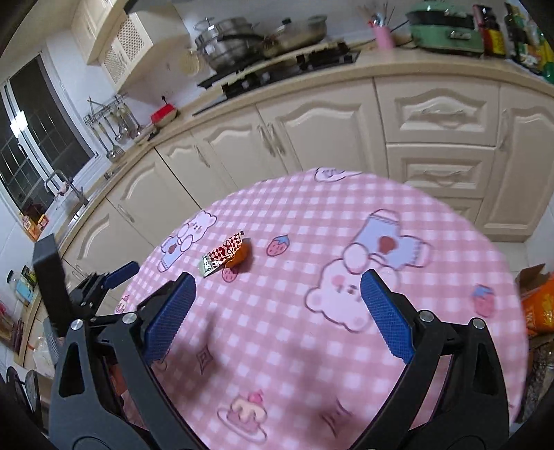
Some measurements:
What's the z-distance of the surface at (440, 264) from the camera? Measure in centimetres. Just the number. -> 15.1
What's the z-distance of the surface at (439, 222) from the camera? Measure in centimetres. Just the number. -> 17.8
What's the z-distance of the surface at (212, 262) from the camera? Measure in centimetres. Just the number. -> 26.8
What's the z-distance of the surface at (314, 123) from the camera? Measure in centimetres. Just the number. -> 64.4
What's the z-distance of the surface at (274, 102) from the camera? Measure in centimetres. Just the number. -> 64.3
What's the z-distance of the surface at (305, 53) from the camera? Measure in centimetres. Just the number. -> 71.6
